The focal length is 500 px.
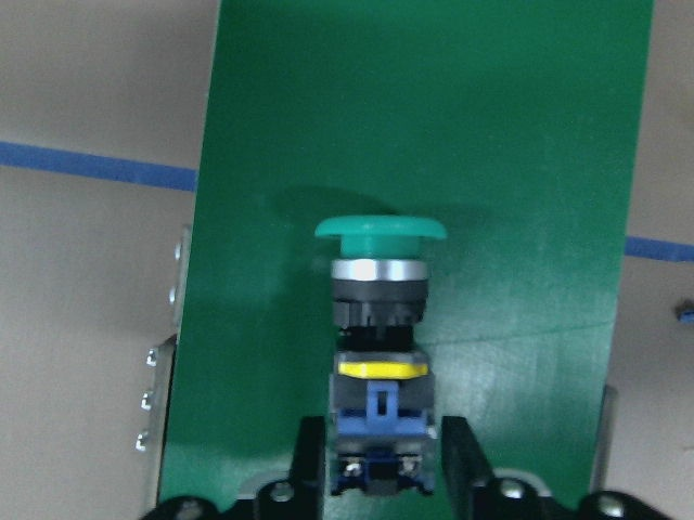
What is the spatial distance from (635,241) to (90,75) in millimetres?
277

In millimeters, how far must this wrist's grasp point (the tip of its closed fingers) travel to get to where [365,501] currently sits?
29

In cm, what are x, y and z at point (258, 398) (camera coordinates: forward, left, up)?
(16.8, 3.1, -4.6)

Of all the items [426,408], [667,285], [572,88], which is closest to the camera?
[426,408]

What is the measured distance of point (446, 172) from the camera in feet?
0.566

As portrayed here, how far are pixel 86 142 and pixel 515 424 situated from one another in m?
0.213

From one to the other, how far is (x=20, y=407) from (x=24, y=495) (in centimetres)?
4.1

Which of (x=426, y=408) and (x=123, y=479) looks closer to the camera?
(x=426, y=408)

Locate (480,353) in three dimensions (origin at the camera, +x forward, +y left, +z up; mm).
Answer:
(177, -45, -33)

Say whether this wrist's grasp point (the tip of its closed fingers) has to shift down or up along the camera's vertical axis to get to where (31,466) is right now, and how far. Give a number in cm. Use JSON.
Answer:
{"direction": "down", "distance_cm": 3.5}

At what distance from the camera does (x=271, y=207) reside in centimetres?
16.5

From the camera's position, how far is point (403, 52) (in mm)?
169

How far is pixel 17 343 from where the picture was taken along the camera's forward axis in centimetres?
22.3

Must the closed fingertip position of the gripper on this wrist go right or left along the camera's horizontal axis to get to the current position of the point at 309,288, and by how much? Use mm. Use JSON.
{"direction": "left", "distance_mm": 26}

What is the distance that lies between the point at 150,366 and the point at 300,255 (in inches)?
4.38

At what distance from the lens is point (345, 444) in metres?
0.144

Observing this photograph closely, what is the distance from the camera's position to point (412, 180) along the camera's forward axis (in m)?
0.171

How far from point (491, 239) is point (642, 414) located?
165mm

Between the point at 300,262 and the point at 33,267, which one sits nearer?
the point at 300,262

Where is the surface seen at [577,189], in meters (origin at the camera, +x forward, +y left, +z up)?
(0.179, -0.080, 0.025)

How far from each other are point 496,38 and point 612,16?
0.145 feet

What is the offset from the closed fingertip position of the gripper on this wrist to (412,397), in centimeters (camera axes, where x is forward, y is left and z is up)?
(-1.1, -0.6, 1.8)

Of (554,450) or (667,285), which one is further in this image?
(667,285)

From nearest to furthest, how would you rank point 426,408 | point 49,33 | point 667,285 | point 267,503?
point 267,503
point 426,408
point 49,33
point 667,285

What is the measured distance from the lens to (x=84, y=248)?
0.738ft

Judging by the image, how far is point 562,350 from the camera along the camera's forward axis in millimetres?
180

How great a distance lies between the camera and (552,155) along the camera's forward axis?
0.177m
